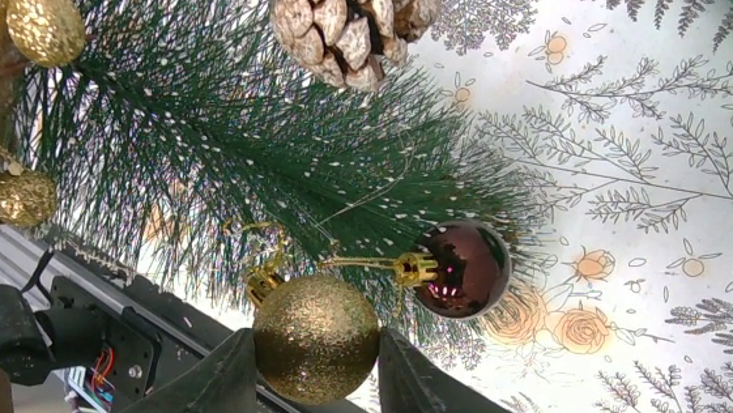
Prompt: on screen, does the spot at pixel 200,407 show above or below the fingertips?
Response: The spot at pixel 200,407 appears below the fingertips in the picture.

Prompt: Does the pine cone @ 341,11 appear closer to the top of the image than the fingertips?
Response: Yes.

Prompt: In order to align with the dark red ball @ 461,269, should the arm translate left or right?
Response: Right for the dark red ball @ 461,269.

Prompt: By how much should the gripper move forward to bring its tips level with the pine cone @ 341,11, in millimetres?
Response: Something like 34 mm.

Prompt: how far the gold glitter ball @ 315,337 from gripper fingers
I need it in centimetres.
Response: About 0.8 cm.

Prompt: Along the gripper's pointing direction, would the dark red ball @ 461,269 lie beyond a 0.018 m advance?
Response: Yes.

